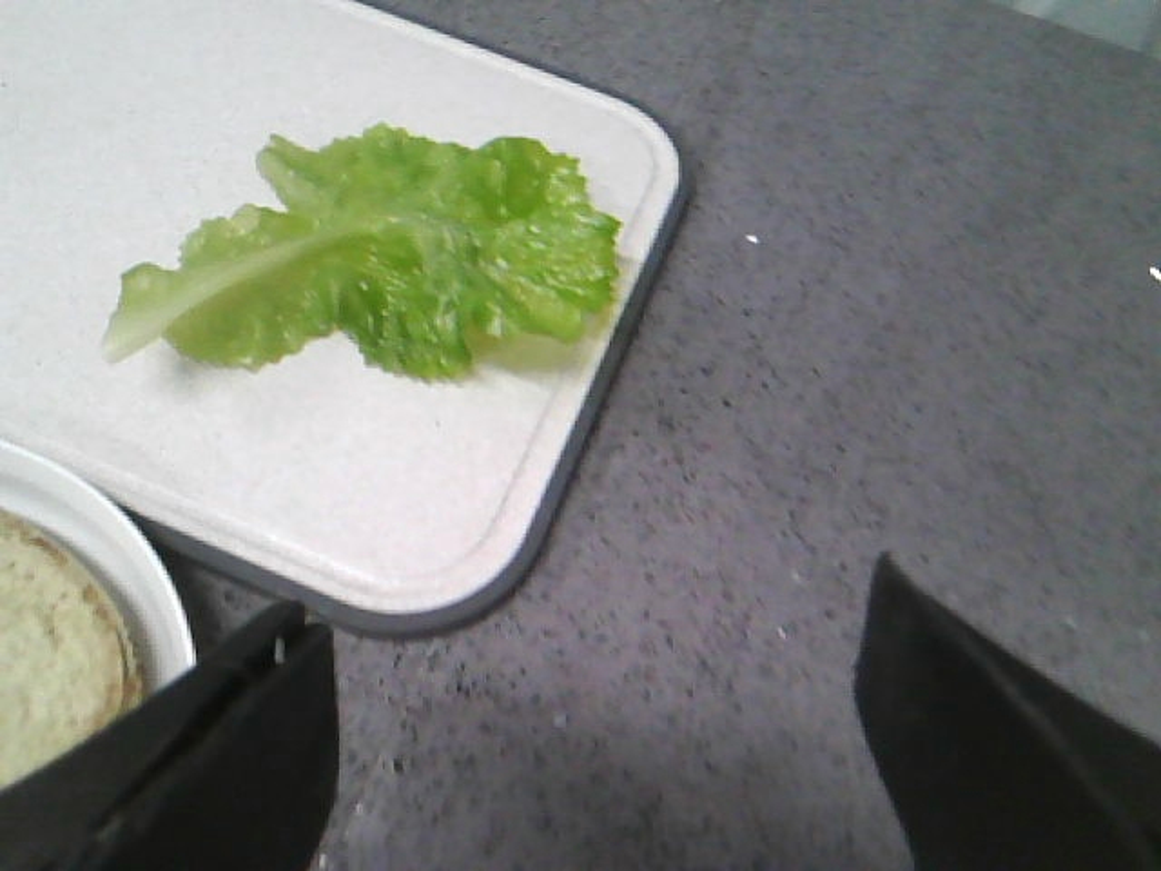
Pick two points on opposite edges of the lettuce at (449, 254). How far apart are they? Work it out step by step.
True size ≈ 14.0 cm
Edge pixels: (186, 239), (615, 264)
Apparent size = √((615 − 186)² + (264 − 239)²) = 430 px
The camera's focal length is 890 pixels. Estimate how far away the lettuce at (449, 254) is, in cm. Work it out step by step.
Depth = focal length × true size / apparent size = 890 × 14.0 / 430 = 29.0 cm
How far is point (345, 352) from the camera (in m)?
0.29
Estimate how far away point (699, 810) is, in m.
0.24
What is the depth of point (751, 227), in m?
0.36
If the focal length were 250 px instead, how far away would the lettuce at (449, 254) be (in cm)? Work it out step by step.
Depth = focal length × true size / apparent size = 250 × 14.0 / 430 = 8.1 cm
